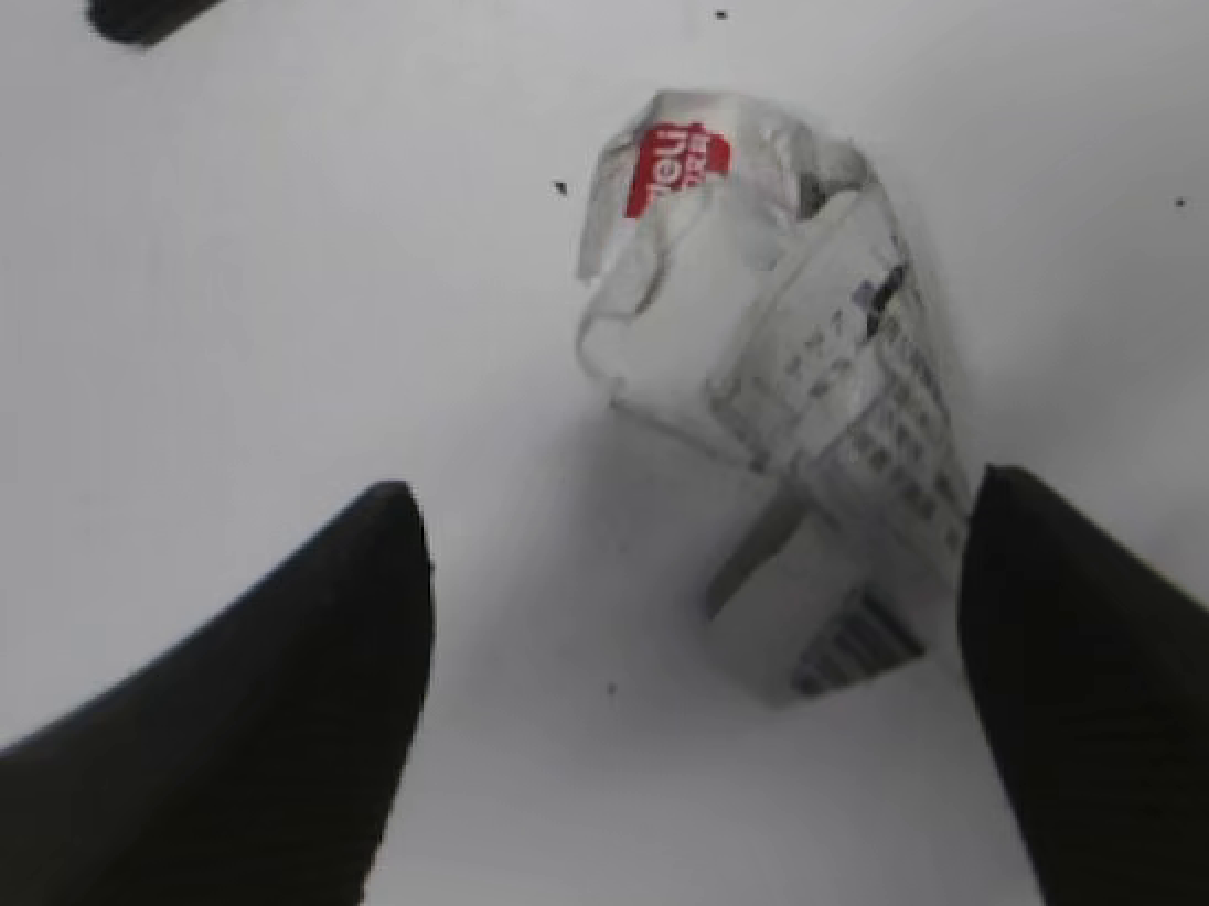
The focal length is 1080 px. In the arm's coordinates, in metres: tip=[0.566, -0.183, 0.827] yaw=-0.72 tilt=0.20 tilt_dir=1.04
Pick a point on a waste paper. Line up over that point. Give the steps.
Waste paper: pixel (773, 358)
Where the gripper would land: (705, 431)
Gap right in the picture ~ 0.010 m
Gap up in the picture ~ 0.013 m
Picture right, in the arm's axes = (cos(yaw), sin(yaw)) = (cos(-0.72), sin(-0.72)) = (0.752, -0.659)
Picture up, in the arm's axes = (-sin(yaw), cos(yaw)) = (0.659, 0.752)
Move = gap right * picture right + gap up * picture up = 0.010 * (0.752, -0.659) + 0.013 * (0.659, 0.752) = (0.016, 0.003) m
New position = tip + move = (0.566, -0.183) + (0.016, 0.003) = (0.582, -0.180) m
Distance to move = sqrt(0.016**2 + 0.003**2) = 0.016 m
Lined up before moving (within 0.02 m)? 0.016 < 0.02, so yes
